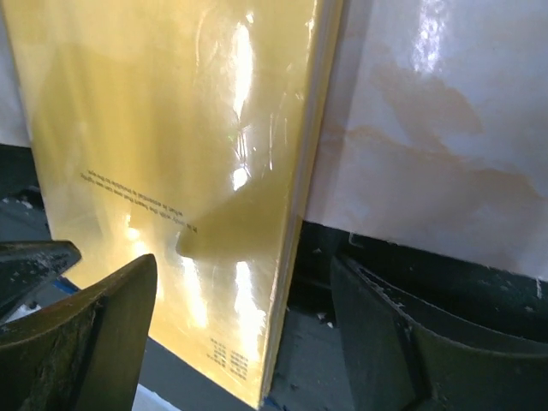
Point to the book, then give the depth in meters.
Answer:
(173, 145), 0.129 meters

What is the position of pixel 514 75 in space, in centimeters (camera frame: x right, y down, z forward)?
(5.3, -2.9, 8.4)

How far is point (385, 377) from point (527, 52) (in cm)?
7.9

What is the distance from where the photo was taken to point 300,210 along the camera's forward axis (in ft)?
0.400

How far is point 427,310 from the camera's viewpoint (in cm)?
9.1

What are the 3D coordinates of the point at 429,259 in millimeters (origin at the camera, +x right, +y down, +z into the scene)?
(49, 17, 118)

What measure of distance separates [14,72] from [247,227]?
6.28 inches

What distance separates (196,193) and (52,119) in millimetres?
85

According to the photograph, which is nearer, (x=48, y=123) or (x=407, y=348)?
(x=407, y=348)

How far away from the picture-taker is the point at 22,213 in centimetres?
25.2

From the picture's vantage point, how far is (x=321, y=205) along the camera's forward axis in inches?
4.85

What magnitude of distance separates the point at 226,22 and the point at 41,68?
100 millimetres

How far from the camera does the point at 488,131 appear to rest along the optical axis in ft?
0.297

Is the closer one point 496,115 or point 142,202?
point 496,115

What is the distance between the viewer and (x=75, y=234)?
0.189 m

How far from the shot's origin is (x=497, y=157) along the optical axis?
9.2 cm

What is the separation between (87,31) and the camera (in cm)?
12.9

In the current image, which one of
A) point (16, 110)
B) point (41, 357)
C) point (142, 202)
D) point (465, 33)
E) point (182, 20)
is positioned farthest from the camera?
point (16, 110)
